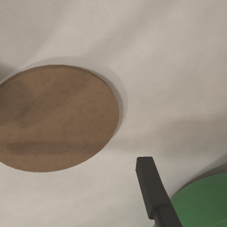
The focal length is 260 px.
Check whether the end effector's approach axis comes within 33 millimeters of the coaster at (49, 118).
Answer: yes
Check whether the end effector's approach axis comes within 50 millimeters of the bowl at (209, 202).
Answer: no
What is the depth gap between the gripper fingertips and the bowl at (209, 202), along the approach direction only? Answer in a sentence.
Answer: Looking down the gripper's axis, the fingertips are behind the bowl at (209, 202) by 2.5 centimeters.
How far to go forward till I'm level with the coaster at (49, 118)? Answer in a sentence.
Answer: The fingertips would draw even with the coaster at (49, 118) after a forward move of 2.1 centimeters.
